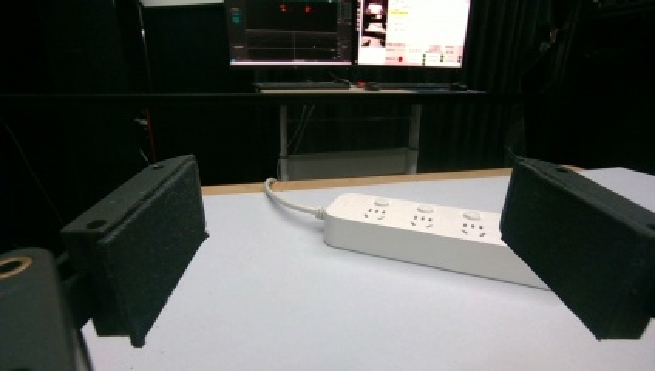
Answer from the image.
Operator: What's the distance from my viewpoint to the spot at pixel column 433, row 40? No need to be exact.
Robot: 1.7 m
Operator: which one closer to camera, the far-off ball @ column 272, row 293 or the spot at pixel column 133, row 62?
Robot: I can't spot any far-off ball.
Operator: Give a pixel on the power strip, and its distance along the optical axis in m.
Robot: column 417, row 232, 0.3 m
